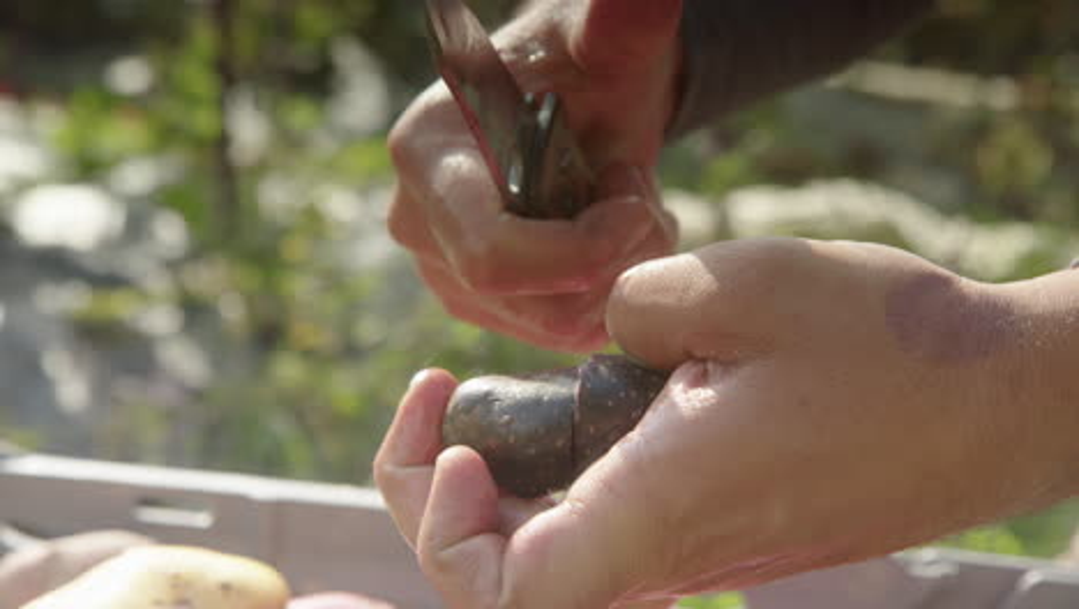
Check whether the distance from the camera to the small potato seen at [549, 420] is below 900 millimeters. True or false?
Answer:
true
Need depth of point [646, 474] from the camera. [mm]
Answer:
roughly 418 millimeters
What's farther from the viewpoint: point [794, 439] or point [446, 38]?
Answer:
point [446, 38]
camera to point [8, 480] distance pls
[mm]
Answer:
roughly 612 millimeters
